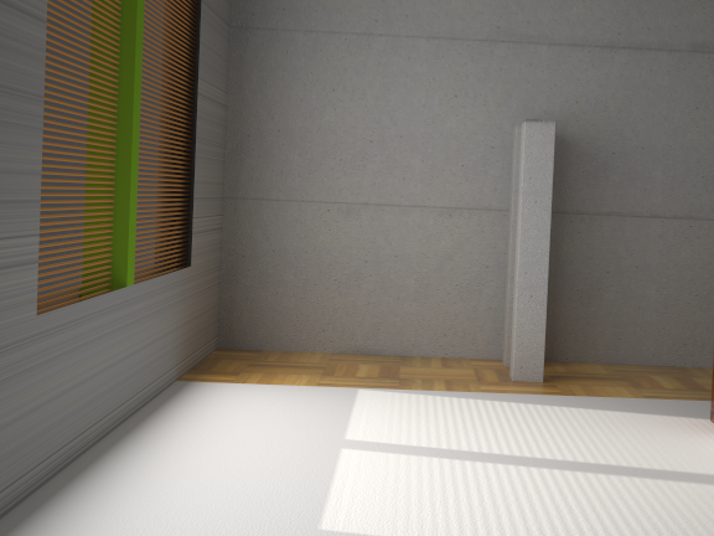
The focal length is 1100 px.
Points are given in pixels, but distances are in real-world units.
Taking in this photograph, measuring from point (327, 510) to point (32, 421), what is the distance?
1133 mm

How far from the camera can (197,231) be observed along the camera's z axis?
710 centimetres

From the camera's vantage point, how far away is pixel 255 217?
7.99 metres

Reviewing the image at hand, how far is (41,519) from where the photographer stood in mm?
3918

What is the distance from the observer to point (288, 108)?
26.0 ft

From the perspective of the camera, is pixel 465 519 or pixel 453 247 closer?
pixel 465 519

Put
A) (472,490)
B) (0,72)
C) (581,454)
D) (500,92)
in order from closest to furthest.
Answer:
(0,72) < (472,490) < (581,454) < (500,92)

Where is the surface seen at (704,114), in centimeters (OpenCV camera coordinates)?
(253, -112, 777)

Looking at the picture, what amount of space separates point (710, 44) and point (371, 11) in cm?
248

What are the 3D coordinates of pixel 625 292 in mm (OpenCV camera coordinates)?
(1963, 179, 7891)

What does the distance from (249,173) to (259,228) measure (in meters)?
0.41

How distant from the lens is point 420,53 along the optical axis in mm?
7853

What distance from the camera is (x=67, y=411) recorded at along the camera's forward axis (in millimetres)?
4593

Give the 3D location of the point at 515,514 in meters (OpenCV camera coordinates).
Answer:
(0.59, 0.92, 4.08)

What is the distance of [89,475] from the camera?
4502mm

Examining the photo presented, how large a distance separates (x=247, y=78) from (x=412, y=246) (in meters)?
1.69

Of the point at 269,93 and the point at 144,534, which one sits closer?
the point at 144,534

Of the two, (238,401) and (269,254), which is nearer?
(238,401)

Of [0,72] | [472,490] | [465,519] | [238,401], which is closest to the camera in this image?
[0,72]

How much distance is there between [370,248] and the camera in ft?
26.1

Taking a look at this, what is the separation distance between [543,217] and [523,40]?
62.3 inches

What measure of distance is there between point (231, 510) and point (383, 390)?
2.60 metres

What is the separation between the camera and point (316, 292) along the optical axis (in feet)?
26.3
